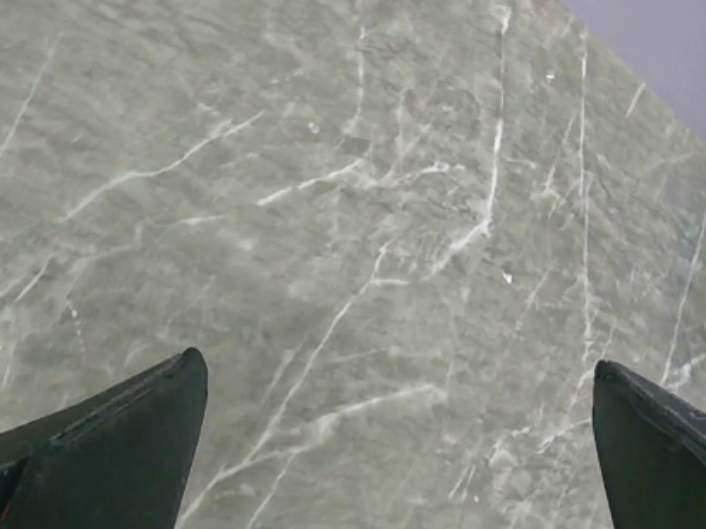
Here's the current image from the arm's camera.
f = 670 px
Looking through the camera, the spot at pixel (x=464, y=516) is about 0.415 metres away.
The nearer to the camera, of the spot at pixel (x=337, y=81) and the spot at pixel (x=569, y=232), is the spot at pixel (x=337, y=81).
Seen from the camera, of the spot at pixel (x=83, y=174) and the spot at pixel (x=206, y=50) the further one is the spot at pixel (x=206, y=50).
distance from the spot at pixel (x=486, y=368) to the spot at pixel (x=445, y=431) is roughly 0.058 metres
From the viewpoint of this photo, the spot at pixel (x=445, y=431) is 0.423 metres away.
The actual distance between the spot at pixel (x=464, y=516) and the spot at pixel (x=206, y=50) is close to 0.320 metres.
